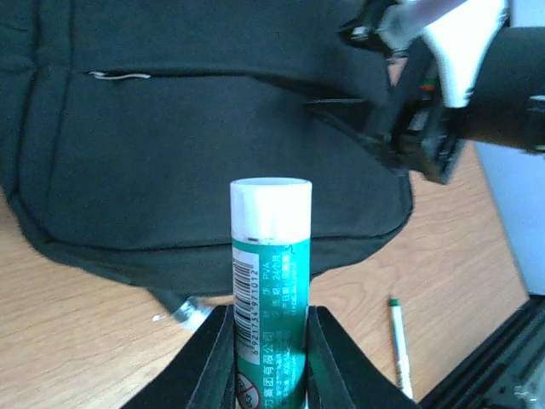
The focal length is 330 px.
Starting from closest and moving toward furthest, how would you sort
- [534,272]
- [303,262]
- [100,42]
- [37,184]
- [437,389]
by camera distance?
[303,262], [37,184], [100,42], [437,389], [534,272]

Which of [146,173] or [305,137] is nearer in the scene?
[146,173]

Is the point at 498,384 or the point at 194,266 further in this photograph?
the point at 498,384

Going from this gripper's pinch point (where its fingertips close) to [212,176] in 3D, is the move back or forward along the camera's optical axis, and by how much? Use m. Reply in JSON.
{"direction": "forward", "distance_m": 0.097}

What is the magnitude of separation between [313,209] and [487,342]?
39.2cm

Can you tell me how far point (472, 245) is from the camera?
18.78 inches

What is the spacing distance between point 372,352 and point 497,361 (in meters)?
0.234

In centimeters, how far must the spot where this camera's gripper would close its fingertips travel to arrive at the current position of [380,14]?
12.2

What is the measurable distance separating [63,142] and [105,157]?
0.86 inches

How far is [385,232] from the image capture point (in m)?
0.256

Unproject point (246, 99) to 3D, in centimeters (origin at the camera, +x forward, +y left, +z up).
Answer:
(21.1, 1.4, 6.8)

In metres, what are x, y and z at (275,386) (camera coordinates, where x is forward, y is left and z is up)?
(0.082, -0.002, -0.045)

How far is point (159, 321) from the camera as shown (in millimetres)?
241

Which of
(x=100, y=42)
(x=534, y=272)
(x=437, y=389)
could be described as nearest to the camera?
(x=100, y=42)

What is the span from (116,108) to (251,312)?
0.157 meters

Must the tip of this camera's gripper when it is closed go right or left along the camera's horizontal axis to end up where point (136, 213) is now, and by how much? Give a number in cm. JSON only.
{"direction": "left", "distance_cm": 7.0}

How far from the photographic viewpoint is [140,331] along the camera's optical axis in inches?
9.19

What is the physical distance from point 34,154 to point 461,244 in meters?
0.497

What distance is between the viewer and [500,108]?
0.505 feet

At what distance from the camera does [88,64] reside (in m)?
0.194

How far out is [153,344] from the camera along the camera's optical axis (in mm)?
236

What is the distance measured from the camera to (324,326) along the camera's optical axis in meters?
0.076

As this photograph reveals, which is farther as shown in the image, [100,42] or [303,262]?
[100,42]

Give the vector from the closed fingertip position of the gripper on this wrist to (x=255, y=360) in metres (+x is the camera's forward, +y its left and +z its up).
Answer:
(-0.013, 0.004, -0.004)

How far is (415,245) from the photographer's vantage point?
1.350 feet

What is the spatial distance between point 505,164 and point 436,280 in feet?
0.953

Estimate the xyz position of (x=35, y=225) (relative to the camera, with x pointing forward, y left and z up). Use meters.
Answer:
(0.156, 0.111, -0.009)
